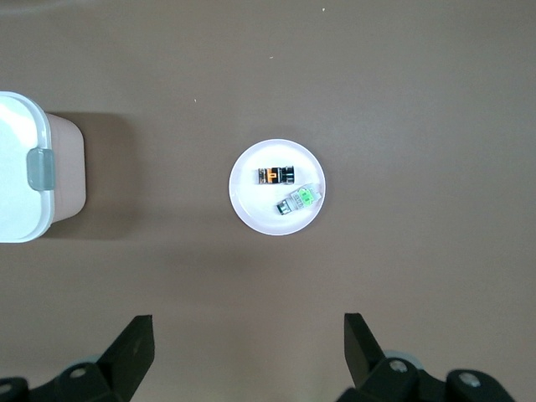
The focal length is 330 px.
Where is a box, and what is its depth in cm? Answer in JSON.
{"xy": [28, 179], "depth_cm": 49.9}
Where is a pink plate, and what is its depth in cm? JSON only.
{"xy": [252, 204], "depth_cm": 63.5}
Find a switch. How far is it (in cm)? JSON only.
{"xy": [275, 174], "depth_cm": 62.1}
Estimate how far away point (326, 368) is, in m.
0.672
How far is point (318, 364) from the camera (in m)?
0.672
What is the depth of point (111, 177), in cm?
65.2
